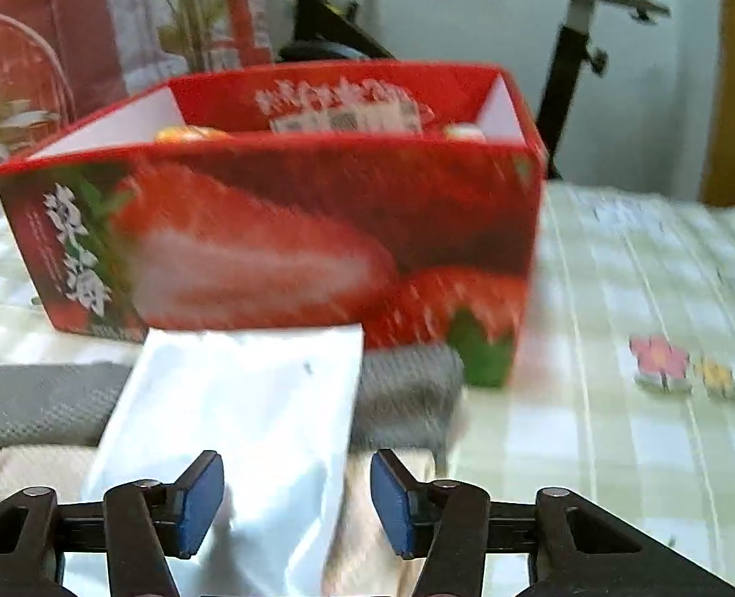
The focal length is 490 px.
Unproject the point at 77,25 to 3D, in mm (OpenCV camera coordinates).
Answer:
(-429, -444, 602)

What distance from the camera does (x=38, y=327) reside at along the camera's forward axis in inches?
12.60

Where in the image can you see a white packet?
(246,424)

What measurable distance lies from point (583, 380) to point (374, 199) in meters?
0.153

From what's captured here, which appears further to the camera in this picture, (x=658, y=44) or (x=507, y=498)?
(x=658, y=44)

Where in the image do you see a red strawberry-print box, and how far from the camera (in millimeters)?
(287, 236), 227 millimeters

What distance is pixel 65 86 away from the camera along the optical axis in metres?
0.622

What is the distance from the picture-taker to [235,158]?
0.209 metres

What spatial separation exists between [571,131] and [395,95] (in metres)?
0.993

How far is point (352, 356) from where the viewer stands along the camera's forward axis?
0.706 feet

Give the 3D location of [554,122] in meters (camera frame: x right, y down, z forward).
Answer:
(0.393, -0.365, 0.941)

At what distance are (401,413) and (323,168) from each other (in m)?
0.110

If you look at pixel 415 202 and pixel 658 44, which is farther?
pixel 658 44

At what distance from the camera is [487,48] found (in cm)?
117.3

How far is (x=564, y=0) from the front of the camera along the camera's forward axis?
1.016m

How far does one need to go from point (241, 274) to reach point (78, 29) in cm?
66.8

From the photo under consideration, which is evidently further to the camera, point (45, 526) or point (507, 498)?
point (507, 498)

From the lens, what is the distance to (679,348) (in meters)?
0.274

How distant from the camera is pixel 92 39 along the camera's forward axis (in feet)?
2.091
